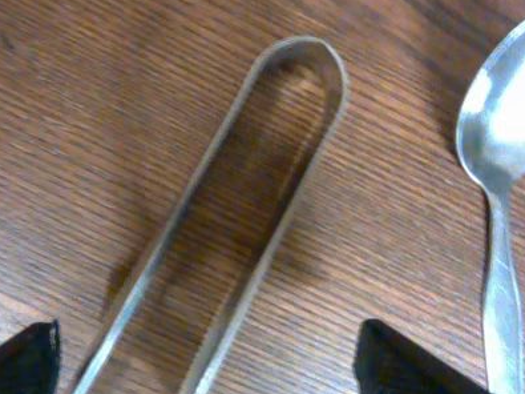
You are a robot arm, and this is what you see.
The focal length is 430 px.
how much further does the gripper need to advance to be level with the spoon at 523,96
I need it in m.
The axial distance from the jaws to the spoon at 523,96 is 0.028 metres.

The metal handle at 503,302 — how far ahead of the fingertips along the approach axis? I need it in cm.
Moving straight along its axis, the tool tip reaches the level of the metal handle at 503,302 after 2.0 centimetres.

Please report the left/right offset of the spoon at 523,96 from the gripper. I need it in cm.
Taken left-right from the claw, the spoon at 523,96 is located 7.3 centimetres to the right.

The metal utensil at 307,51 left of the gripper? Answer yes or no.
No.

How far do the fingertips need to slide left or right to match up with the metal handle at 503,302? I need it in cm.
The side offset from the fingertips to the metal handle at 503,302 works out to 8.0 centimetres to the right.

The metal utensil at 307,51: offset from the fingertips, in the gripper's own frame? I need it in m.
The hand-frame displacement from the fingertips to the metal utensil at 307,51 is 0.026 metres to the right, 0.056 metres up and 0.045 metres forward.

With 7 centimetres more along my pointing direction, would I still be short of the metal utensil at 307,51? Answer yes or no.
No.

